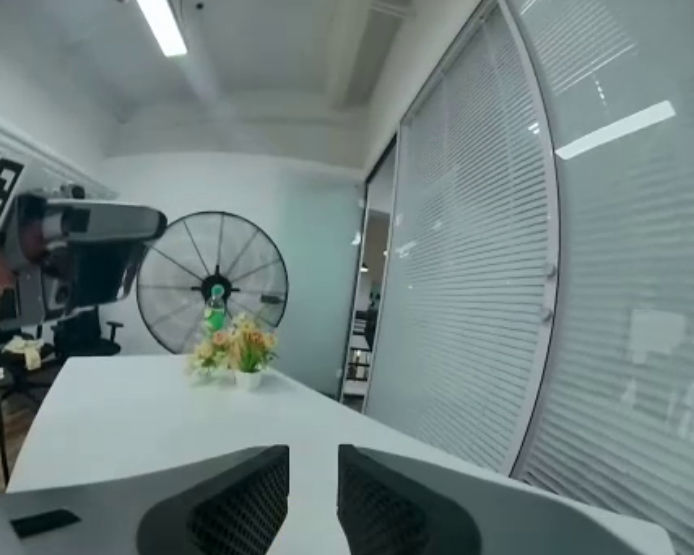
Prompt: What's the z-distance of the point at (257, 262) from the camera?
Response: That's 1.3 metres.

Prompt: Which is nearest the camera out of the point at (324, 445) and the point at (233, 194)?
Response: The point at (324, 445) is closer to the camera.

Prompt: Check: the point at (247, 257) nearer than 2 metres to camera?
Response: Yes.

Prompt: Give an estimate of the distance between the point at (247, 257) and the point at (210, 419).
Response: The distance is about 1.0 metres.

